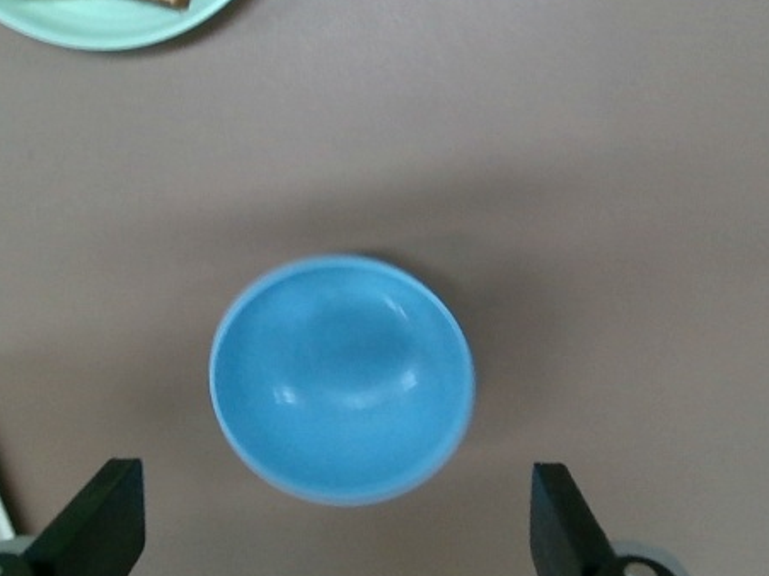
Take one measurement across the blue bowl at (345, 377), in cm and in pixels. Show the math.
Physical size ≈ 13.4 cm
Opposite edges: (210, 380), (473, 380)
Size in the image = 473 - 210 = 263 px
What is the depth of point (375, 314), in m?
0.372
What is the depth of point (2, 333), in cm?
39.2
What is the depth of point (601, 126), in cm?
36.1
